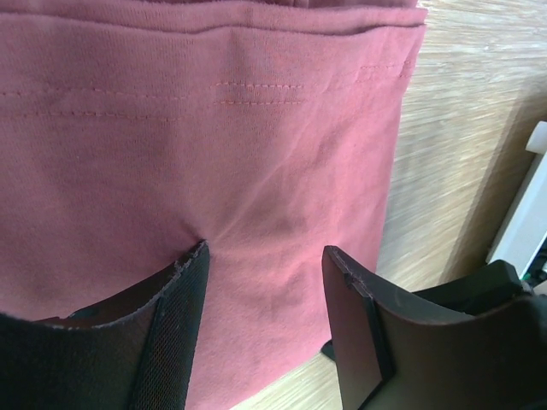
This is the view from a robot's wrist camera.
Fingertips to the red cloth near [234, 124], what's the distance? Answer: The distance separating the red cloth from the fingertips is 2.2 in.
